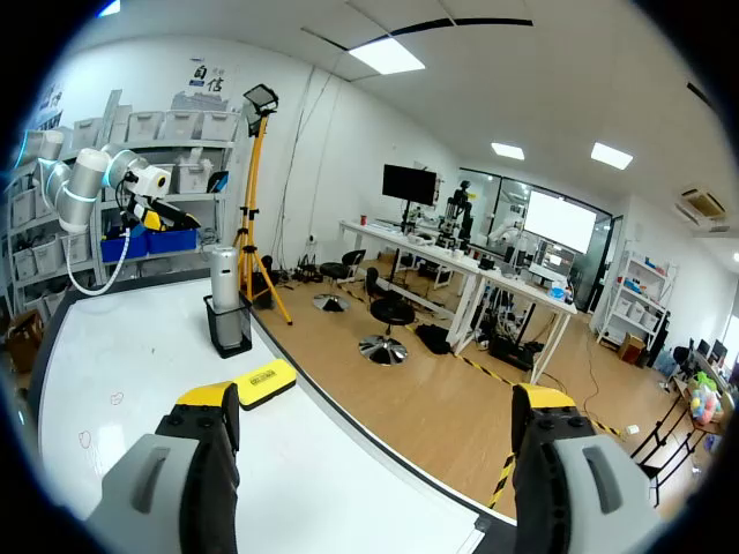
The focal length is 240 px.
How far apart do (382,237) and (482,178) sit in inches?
164.48

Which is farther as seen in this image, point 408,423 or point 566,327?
point 566,327

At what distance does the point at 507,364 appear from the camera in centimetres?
187.3

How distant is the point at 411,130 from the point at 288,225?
273.5 cm

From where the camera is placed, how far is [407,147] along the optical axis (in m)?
3.70

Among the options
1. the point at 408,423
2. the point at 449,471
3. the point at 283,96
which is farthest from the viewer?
the point at 283,96

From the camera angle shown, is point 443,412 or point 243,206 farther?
point 243,206

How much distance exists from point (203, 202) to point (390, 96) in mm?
2846

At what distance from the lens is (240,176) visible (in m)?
1.97

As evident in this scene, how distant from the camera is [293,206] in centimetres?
263.5

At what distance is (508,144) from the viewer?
330.0 cm

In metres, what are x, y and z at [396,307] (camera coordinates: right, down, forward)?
(0.146, 0.174, 1.696)

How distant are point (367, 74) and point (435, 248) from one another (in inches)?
90.78

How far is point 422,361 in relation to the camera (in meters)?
1.76

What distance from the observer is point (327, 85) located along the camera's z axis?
7.246 ft

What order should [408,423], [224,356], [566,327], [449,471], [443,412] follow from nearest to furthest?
[224,356], [449,471], [408,423], [443,412], [566,327]

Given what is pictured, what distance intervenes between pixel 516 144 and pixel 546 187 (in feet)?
5.58

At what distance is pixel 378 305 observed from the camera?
1688mm

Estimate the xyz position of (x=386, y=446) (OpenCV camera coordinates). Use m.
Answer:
(0.015, 0.239, 0.298)

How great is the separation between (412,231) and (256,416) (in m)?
2.67

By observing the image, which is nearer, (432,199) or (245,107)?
(245,107)

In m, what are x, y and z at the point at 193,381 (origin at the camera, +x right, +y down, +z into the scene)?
(-0.303, 0.164, 0.296)

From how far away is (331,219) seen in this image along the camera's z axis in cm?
315.2
